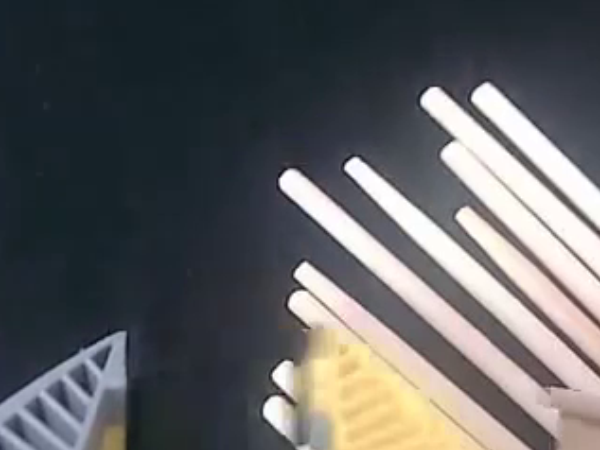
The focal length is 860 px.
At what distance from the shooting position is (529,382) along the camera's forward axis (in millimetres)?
184

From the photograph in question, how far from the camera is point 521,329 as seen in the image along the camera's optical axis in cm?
18.7

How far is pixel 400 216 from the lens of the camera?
0.20 metres

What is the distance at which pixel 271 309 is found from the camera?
0.648ft

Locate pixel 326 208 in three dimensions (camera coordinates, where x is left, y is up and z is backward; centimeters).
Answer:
(-0.6, 0.4, -20.2)

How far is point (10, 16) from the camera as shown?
233 mm

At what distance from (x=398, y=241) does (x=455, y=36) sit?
54mm

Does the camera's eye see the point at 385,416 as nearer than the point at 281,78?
Yes

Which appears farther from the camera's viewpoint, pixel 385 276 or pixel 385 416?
pixel 385 276

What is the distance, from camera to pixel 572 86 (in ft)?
0.67

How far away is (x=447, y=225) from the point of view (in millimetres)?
198

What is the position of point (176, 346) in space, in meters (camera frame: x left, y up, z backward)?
(0.028, -0.028, -0.198)

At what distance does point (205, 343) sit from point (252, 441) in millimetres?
25

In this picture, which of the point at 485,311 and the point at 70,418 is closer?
the point at 70,418

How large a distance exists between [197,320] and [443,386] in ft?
0.19

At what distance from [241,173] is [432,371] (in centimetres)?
6.5

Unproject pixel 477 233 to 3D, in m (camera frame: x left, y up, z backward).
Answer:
(-0.039, -0.002, -0.195)

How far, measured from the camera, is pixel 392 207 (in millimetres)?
201

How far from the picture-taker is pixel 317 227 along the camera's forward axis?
0.664ft

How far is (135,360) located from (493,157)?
0.309 ft
